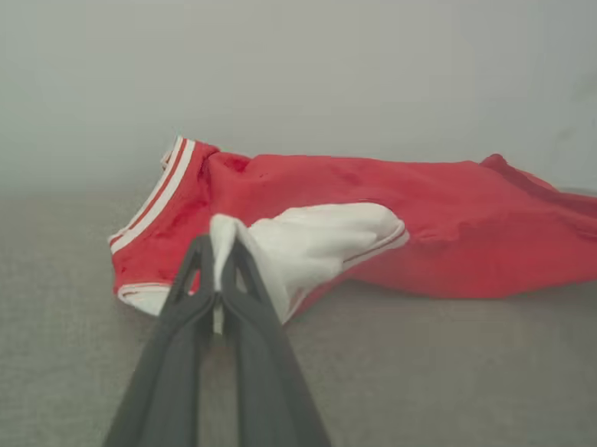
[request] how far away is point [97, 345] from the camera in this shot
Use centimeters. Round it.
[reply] The distance from the camera to point [97, 345] is 18 centimeters.
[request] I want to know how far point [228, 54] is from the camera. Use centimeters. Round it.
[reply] Point [228, 54] lies at roughly 43 centimeters from the camera.
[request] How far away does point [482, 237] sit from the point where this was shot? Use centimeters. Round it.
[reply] Measured from the camera, point [482, 237] is 31 centimeters away.
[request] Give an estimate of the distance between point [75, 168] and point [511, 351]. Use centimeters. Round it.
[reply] The distance of point [75, 168] from point [511, 351] is about 49 centimeters.
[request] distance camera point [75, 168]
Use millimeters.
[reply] The depth of point [75, 168] is 444 millimeters.
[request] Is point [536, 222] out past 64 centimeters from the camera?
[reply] nope
